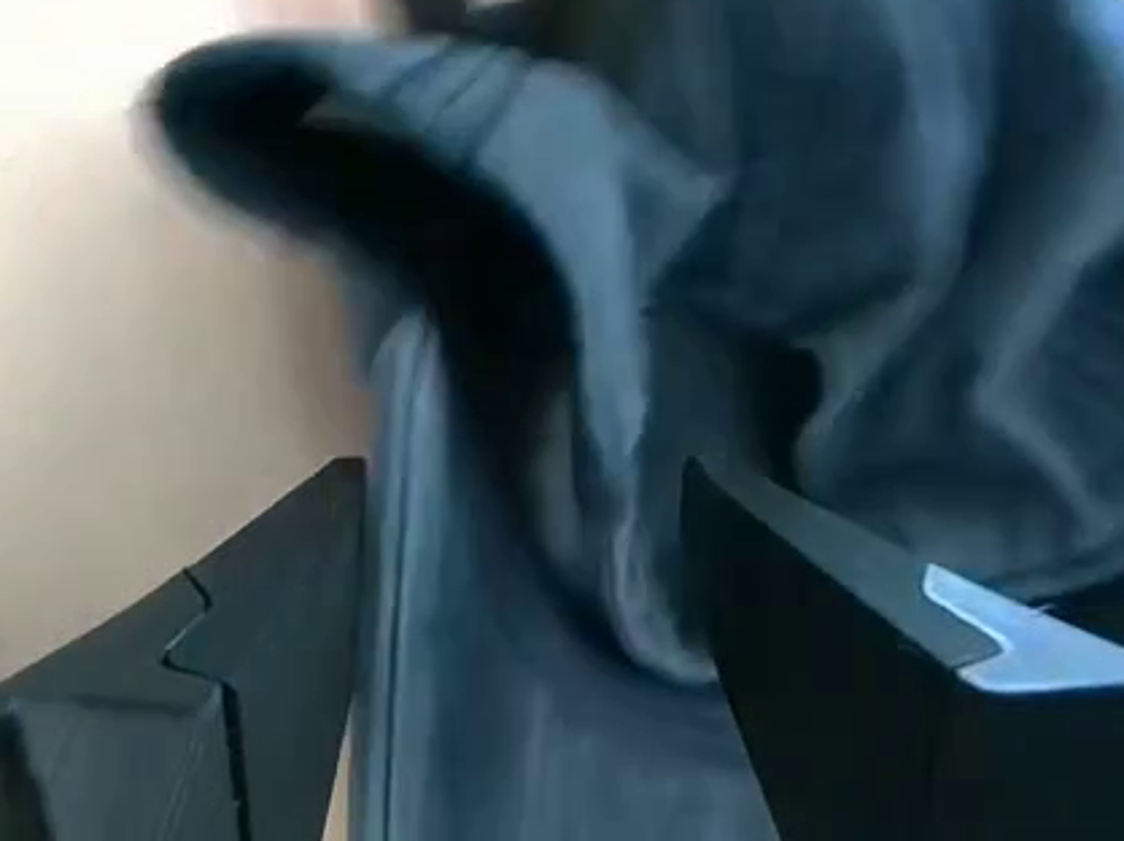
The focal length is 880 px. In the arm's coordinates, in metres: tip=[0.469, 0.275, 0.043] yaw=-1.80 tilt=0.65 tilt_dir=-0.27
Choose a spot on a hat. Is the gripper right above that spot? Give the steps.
Hat: pixel (508, 494)
Spot straight below the gripper: (530, 526)
Gap right in the picture ≈ -0.004 m
Gap up in the picture ≈ 0.005 m
Picture right, in the arm's axes = (cos(yaw), sin(yaw)) = (cos(-1.80), sin(-1.80)) = (-0.227, -0.974)
Picture up, in the arm's axes = (-sin(yaw), cos(yaw)) = (0.974, -0.227)
Move = gap right × picture right + gap up × picture up = -0.004 × (-0.227, -0.974) + 0.005 × (0.974, -0.227) = (0.006, 0.003) m
Target = tip + move = (0.469, 0.275) + (0.006, 0.003) = (0.475, 0.278) m
Distance to move = √(0.006² + 0.003²) = 0.007 m
Lined up (within 0.02 m)? 0.007 < 0.02, so yes
